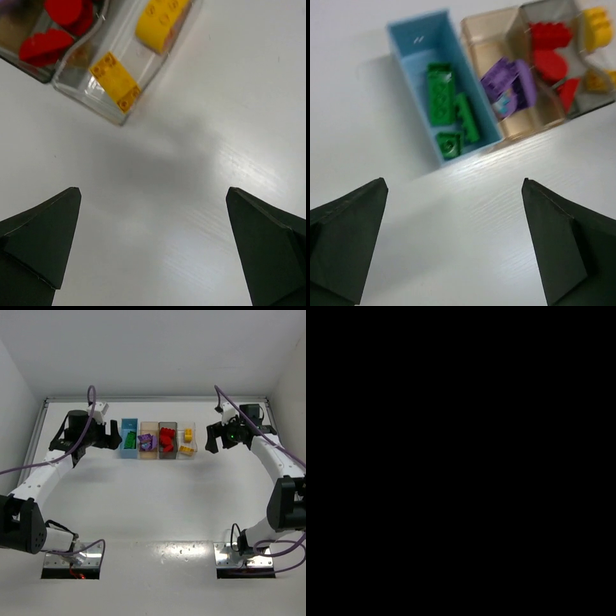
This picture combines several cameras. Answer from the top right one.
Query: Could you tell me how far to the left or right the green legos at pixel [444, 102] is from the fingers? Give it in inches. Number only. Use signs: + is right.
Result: -0.7
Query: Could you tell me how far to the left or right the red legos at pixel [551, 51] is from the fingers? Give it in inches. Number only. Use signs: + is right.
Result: 5.2
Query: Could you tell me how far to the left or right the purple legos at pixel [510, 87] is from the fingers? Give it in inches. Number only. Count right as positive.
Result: 2.7
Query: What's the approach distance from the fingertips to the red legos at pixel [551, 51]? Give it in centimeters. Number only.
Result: 25.2
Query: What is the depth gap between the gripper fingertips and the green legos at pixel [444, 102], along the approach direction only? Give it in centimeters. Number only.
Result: 17.7
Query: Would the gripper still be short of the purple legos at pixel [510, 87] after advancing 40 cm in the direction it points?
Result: no
